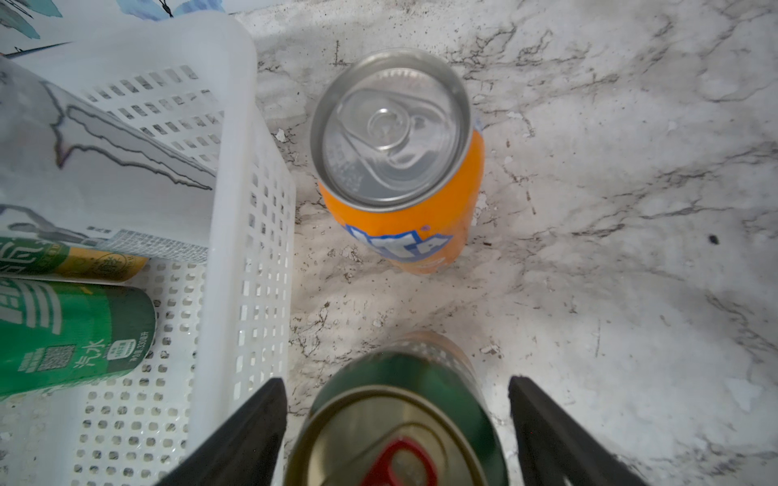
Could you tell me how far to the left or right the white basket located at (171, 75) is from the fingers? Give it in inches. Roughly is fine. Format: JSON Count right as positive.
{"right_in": -5}
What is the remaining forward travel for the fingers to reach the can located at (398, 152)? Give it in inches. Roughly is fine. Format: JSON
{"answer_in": 1}
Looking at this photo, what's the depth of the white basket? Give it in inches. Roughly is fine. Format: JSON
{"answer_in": 6}
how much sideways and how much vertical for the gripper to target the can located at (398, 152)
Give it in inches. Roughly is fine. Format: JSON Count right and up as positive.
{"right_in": 0, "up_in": 3}
